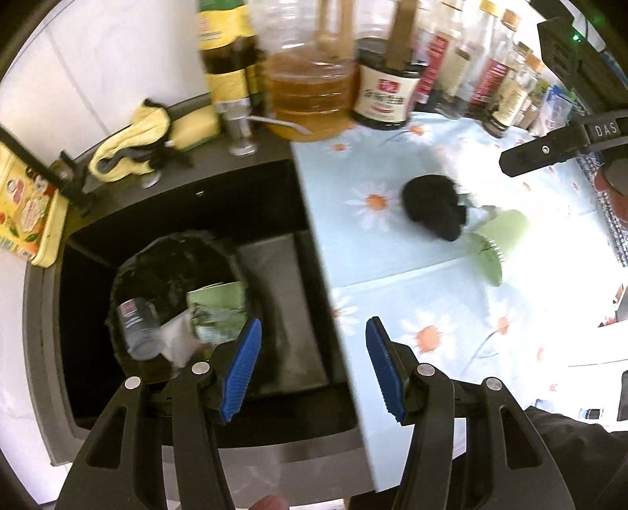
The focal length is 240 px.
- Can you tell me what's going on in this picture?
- An open gripper with blue pads hovers over a dark sink holding a black bag of trash, beside a counter with a blue daisy-patterned cover, a black wad, a pale green item and a row of bottles and jars.
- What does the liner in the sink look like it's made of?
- It looks like thin black plastic, like a trash bag.
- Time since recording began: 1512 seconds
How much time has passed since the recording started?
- 1512 seconds
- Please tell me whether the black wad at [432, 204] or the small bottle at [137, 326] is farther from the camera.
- the small bottle
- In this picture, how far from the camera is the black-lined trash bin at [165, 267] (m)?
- 0.339 metres
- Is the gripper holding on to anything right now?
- No, its blue-tipped jaws are open with nothing between them.
